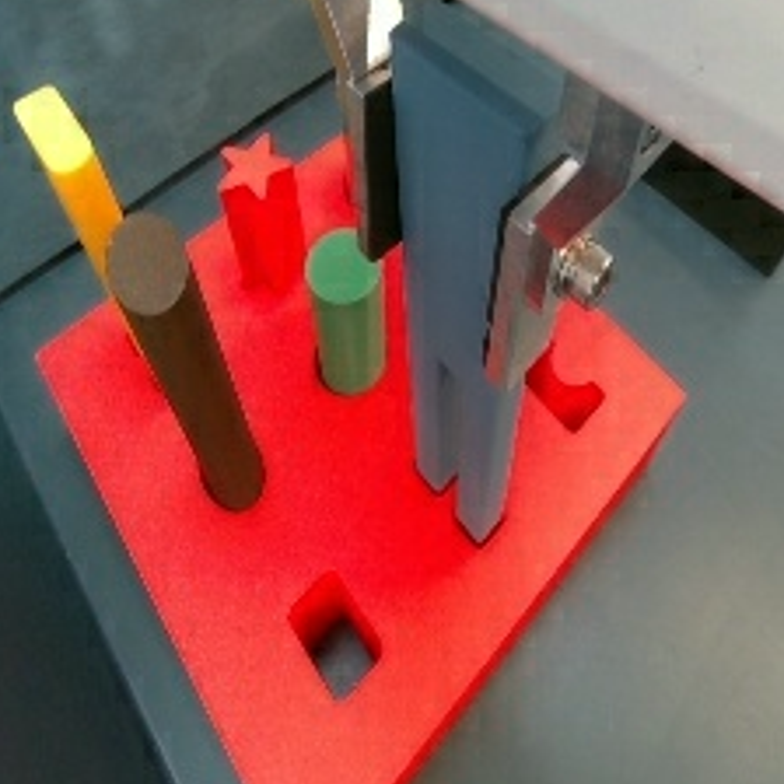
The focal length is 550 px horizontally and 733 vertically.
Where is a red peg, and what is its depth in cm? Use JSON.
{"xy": [260, 197], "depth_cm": 24.9}
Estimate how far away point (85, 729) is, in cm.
21.8
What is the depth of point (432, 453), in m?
0.213
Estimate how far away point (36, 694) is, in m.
0.209
